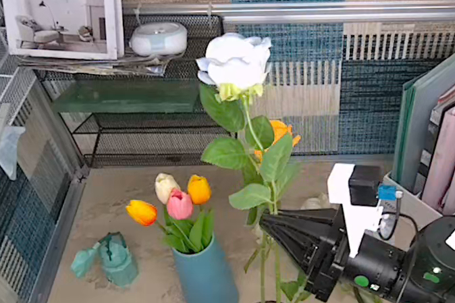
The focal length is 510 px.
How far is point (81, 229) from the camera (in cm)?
111.3
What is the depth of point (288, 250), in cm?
55.8
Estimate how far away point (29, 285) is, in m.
1.062
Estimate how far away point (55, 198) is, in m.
1.179
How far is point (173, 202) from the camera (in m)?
0.724
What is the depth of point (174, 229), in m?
0.771
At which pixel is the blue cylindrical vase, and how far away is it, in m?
(204, 270), 0.813 m
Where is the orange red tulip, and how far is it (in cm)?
(145, 213), 74.3 cm
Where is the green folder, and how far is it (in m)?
(408, 154), 1.010 m
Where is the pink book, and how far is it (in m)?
(446, 156), 0.934 m
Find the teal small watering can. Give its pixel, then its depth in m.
(111, 257), 0.955 m
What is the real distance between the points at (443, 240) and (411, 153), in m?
0.556
